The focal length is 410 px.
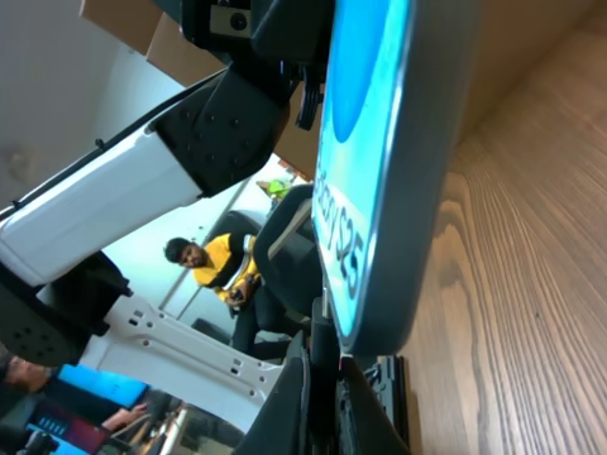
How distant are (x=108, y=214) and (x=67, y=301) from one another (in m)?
0.115

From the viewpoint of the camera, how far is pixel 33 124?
293.0 centimetres

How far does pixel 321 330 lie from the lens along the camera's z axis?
8.8 centimetres

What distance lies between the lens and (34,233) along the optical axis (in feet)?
0.987

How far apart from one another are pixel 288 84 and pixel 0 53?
3286 millimetres

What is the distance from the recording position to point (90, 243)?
0.300 m

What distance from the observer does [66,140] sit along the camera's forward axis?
2.985 m

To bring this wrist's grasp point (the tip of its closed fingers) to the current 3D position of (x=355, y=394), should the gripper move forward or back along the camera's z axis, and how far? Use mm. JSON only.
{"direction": "back", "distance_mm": 22}

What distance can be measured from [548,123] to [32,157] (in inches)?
134.32

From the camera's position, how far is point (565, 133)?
52.1 cm

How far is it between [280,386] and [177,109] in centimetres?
19.8

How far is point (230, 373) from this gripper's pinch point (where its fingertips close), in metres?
0.330

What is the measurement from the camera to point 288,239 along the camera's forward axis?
5.824ft

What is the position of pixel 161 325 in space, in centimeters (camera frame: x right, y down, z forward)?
(-13.3, 9.2, 39.2)

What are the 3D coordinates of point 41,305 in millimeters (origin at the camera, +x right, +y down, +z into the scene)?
(-206, 61, 331)

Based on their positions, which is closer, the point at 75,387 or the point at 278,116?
the point at 278,116

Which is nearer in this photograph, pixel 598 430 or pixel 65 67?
pixel 598 430

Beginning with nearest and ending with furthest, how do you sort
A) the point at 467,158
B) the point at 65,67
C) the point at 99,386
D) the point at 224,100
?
1. the point at 224,100
2. the point at 467,158
3. the point at 99,386
4. the point at 65,67

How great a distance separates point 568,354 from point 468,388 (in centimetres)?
11.8

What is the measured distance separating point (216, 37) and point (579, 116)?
21.43 inches

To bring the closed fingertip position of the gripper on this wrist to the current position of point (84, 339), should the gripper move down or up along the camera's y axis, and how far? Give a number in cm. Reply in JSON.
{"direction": "down", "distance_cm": 6.0}

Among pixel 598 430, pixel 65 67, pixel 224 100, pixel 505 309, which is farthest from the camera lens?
pixel 65 67

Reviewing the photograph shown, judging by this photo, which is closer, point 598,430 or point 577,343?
point 598,430

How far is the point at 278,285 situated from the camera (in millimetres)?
1739

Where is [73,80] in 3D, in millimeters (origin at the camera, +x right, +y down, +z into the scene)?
(-1514, -977, 2776)

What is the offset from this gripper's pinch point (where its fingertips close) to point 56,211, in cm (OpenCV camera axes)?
(-17.4, -4.5, 19.4)

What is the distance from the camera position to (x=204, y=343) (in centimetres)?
40.6
